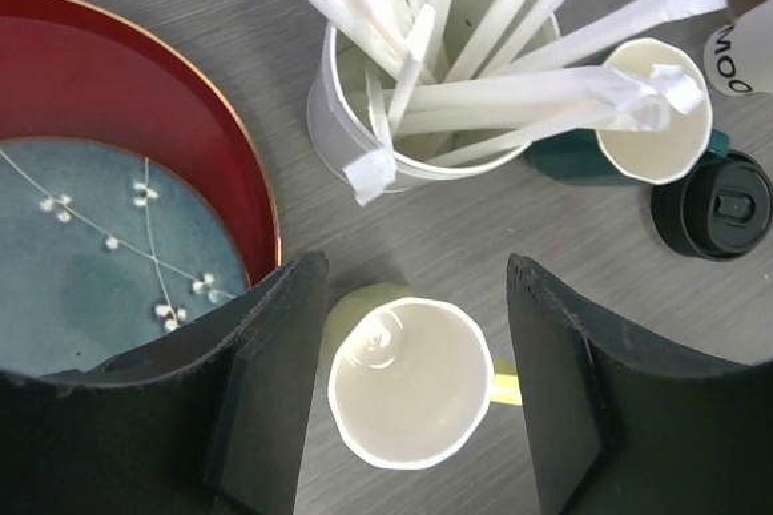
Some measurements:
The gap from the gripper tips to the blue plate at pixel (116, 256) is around 237 millimetres.
